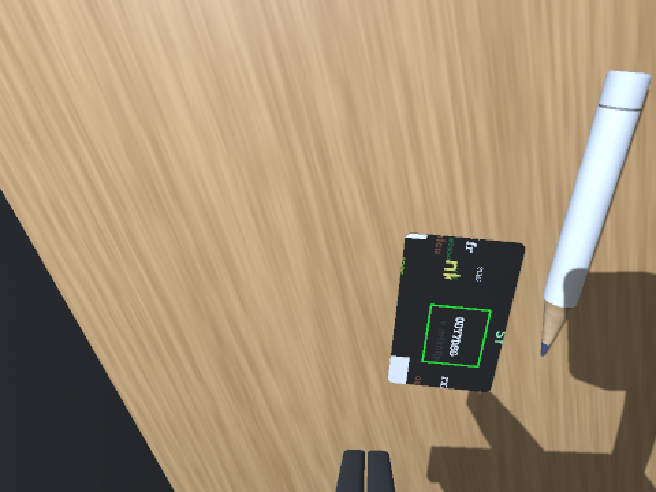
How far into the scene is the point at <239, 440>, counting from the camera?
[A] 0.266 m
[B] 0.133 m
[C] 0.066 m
[A]
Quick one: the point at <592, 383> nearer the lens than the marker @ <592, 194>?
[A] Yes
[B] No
[B]
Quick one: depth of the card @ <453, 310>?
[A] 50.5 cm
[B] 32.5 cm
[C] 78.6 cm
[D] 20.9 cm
[D]
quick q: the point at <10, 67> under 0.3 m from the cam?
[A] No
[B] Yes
[B]
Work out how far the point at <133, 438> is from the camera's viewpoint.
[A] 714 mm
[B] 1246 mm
[A]
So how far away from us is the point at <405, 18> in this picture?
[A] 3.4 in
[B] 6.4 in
[B]
